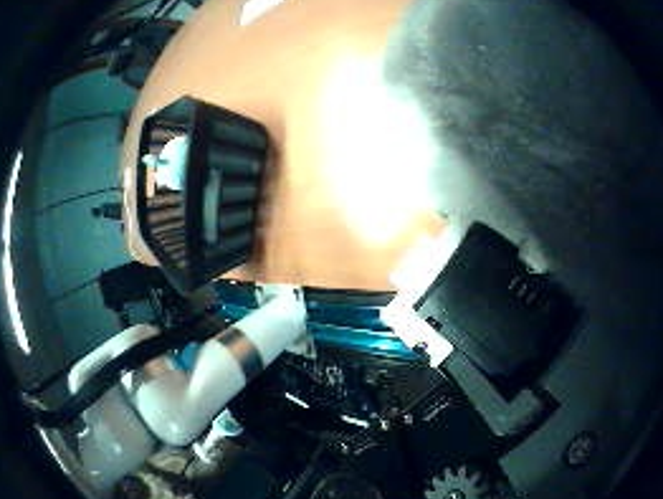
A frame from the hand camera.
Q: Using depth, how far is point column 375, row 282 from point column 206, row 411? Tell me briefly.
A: That's roughly 30.7cm.
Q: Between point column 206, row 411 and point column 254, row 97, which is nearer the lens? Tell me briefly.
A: Point column 206, row 411, I think.
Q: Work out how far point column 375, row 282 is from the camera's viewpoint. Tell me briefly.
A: It's roughly 25.9cm from the lens.
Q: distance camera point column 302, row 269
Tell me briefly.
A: The camera is 31.5cm from point column 302, row 269.
